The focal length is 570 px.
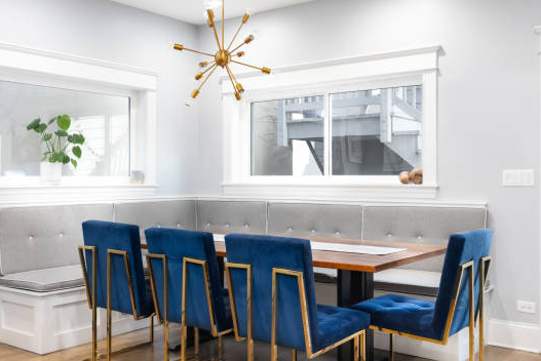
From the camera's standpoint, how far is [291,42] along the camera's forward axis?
4.70 metres

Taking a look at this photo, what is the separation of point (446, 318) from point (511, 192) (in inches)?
57.5

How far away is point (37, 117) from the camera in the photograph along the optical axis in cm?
414

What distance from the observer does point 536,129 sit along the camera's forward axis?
3.61 metres

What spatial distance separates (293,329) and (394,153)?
2.28 metres

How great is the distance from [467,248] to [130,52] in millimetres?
3222

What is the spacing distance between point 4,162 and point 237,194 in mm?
1913

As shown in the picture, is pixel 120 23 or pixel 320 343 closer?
pixel 320 343

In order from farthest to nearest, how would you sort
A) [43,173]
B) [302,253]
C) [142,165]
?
[142,165], [43,173], [302,253]

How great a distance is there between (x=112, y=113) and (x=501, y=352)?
11.2ft

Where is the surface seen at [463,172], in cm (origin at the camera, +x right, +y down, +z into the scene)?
(130, -5, 389)

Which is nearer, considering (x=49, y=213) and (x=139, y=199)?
(x=49, y=213)

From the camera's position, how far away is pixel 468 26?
3.85 meters

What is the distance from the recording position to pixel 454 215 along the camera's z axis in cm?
379

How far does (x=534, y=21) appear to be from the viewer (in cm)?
361

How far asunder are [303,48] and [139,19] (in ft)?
4.60

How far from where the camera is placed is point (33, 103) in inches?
162

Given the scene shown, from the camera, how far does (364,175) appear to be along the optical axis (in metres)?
4.46

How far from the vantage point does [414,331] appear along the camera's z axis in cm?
265

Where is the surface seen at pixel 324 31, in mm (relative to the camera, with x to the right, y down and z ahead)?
(429, -1179, 4502)

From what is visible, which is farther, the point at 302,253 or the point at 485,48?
the point at 485,48

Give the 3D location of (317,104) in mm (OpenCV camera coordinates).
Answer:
(390, -632, 4716)

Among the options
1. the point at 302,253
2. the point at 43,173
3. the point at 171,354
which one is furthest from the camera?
the point at 43,173
